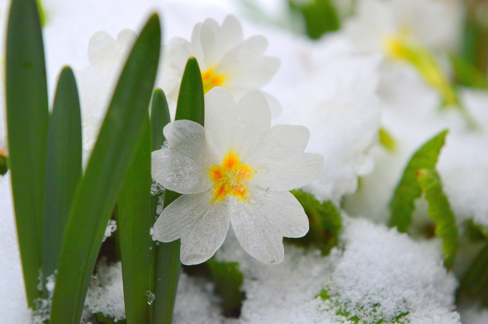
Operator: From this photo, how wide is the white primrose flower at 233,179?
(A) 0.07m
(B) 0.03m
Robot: (B)
